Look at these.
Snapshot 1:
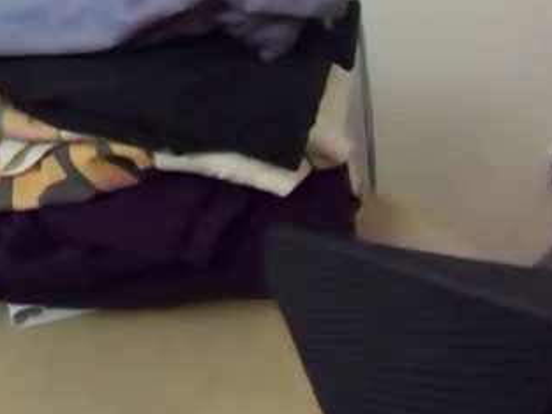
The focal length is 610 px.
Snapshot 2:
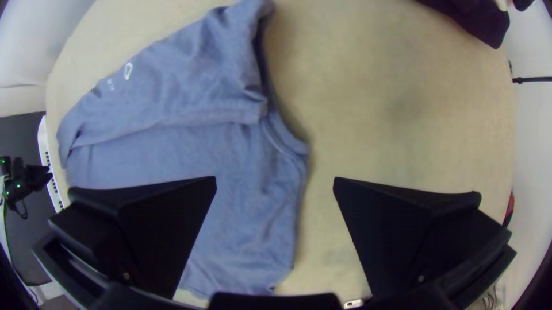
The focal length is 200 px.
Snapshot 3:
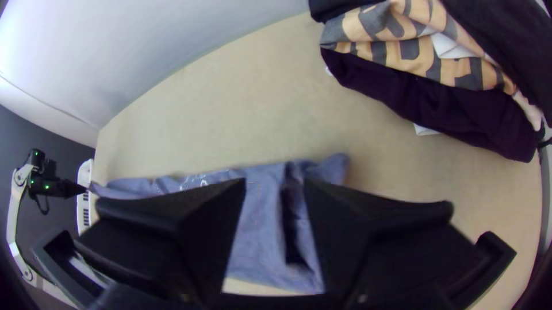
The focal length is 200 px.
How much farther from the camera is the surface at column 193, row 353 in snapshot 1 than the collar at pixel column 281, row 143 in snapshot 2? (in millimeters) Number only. 120
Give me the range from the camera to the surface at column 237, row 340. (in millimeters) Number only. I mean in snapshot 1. 306
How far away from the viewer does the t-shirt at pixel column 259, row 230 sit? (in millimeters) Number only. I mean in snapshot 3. 209
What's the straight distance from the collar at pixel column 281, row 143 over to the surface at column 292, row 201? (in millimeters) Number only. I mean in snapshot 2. 58
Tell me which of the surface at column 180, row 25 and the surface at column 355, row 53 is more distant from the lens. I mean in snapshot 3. surface at column 180, row 25
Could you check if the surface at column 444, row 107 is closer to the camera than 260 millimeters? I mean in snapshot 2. yes
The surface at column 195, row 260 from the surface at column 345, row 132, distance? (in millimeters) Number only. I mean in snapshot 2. 268
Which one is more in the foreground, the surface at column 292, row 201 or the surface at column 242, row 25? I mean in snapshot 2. surface at column 242, row 25
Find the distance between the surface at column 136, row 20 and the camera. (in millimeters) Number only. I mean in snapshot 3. 351
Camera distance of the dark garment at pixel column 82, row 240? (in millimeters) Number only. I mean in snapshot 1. 303
